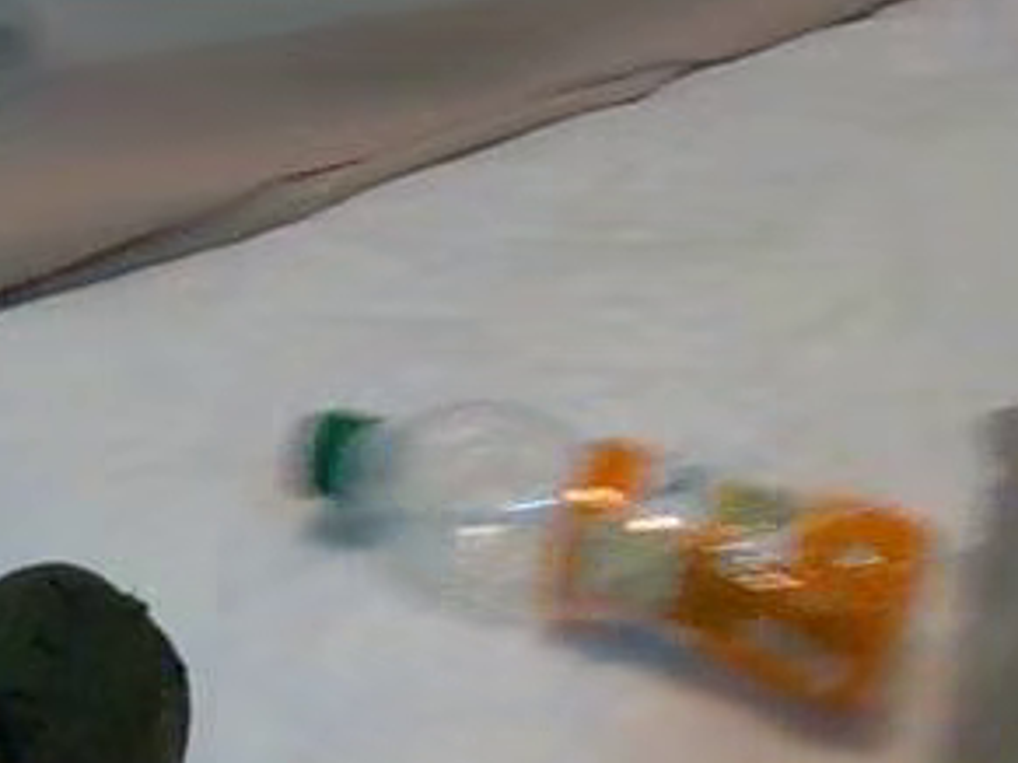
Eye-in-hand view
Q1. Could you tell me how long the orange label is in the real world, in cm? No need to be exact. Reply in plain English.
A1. Maybe 9 centimetres.

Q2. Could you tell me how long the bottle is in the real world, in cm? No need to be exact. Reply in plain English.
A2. Maybe 18 centimetres.

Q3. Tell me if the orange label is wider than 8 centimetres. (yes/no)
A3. No.

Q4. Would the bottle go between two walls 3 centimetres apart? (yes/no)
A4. No.

